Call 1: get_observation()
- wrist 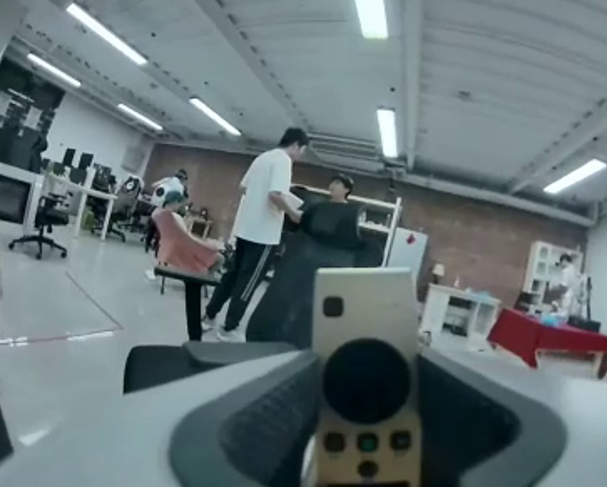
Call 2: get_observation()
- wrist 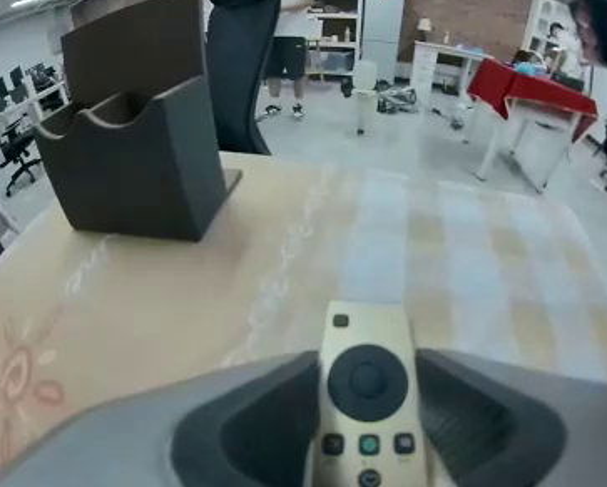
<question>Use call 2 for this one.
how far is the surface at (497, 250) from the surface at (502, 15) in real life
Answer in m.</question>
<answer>Approx. 5.02 meters.</answer>
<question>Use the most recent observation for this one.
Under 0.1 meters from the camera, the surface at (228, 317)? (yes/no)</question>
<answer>No.</answer>
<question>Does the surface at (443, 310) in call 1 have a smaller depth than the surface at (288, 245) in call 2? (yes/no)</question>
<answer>No.</answer>
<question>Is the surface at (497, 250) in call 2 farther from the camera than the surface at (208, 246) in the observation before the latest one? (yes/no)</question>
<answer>No.</answer>
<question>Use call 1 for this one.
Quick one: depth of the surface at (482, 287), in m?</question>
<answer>Approx. 3.82 meters.</answer>
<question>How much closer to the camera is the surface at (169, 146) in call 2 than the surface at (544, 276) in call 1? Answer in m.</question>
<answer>3.08 meters.</answer>
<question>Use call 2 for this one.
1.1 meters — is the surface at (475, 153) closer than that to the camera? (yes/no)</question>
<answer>No.</answer>
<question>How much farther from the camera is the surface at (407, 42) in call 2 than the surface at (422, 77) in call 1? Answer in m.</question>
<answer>0.99 meters.</answer>
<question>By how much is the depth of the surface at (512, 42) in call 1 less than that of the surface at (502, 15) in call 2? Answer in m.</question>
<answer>1.03 meters.</answer>
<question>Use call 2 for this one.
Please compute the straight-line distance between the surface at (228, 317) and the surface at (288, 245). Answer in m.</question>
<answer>Approx. 0.06 meters.</answer>
